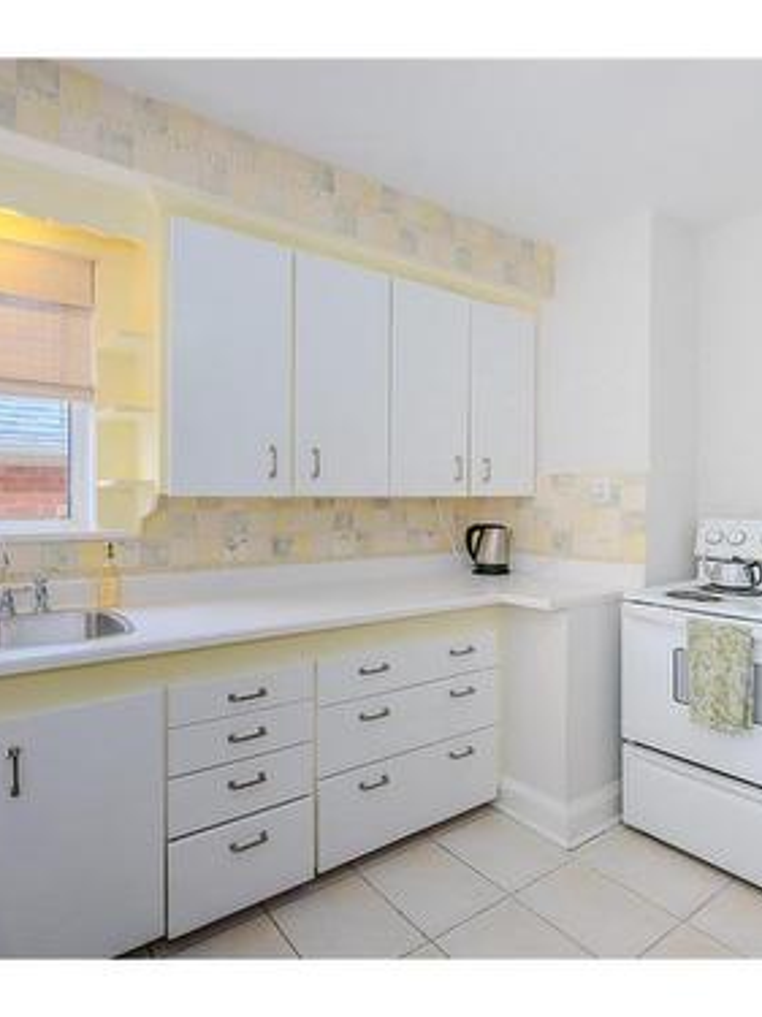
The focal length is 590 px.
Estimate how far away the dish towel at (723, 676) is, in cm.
177.1
